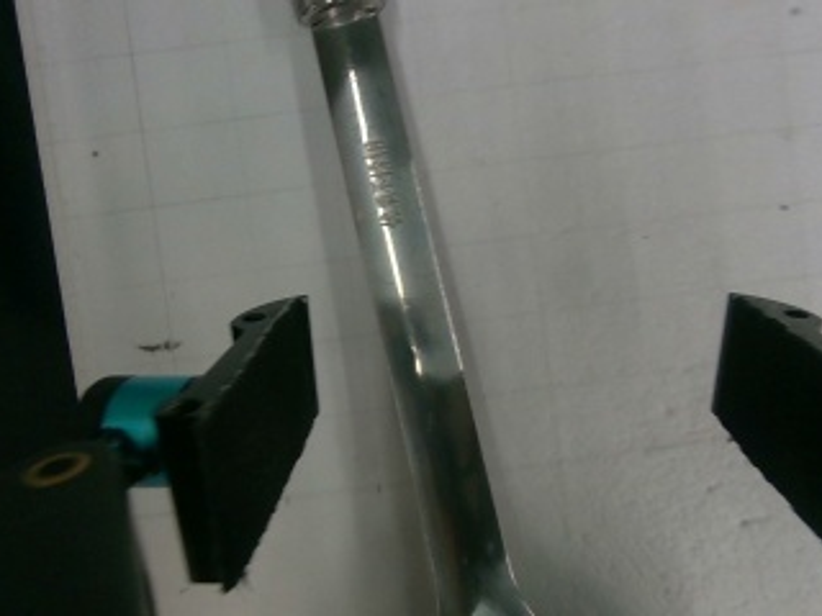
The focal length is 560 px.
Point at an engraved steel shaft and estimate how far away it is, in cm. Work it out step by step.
Pixel: (473, 578)
Endpoints: (378, 316), (446, 300)
Apparent span = sqrt((446 - 378)^2 + (316 - 300)^2) = 70 px
Real span: about 1.7 cm
Distance from the camera = focal length * real span / apparent span = 560 * 1.7 / 70 = 13.6 cm
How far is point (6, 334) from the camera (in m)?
0.141
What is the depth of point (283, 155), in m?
0.141
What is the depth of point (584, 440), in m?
0.145
